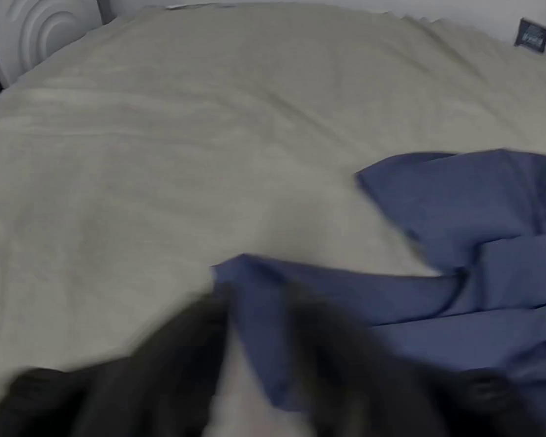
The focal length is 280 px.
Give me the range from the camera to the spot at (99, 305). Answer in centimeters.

19.8 cm.

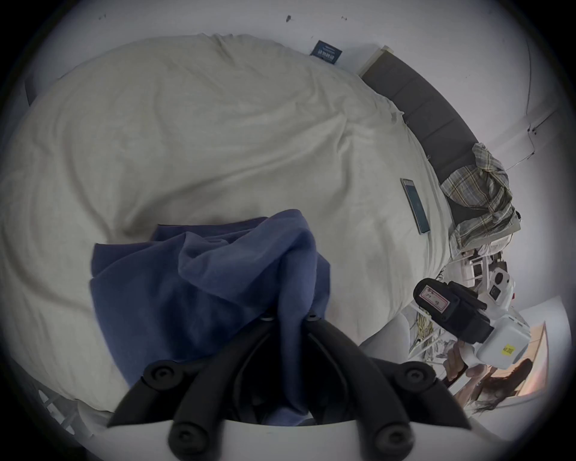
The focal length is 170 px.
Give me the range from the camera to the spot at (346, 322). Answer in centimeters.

21.3 cm.

